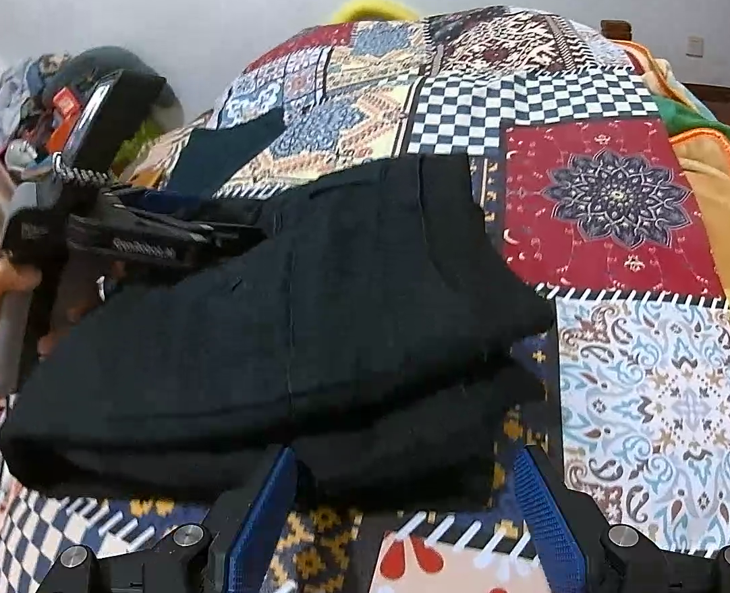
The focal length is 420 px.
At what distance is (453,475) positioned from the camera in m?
0.142

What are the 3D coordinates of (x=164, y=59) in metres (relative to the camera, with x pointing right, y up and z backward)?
(-0.849, 1.018, -1.401)

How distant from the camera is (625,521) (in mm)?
130

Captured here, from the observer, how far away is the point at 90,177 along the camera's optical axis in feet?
0.601

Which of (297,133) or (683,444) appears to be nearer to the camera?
(683,444)

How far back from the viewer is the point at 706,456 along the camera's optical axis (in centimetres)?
13.8

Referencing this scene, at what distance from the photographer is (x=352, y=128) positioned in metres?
0.405

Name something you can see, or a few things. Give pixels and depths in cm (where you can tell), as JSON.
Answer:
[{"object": "black pants", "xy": [307, 336]}, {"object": "patchwork bedspread", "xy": [664, 390], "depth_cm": 16.9}]

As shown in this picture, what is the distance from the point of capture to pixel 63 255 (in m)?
0.189

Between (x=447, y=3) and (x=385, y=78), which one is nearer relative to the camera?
(x=385, y=78)

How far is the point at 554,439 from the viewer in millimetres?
163

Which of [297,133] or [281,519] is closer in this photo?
[281,519]

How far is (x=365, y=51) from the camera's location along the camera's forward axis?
2.120 ft

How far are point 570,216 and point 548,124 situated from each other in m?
0.136

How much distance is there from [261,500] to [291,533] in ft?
0.169

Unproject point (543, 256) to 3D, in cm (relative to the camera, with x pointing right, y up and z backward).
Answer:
(11.9, 3.0, -26.2)

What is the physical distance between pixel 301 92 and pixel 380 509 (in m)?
0.675

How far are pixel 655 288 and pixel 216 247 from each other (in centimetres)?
27.3
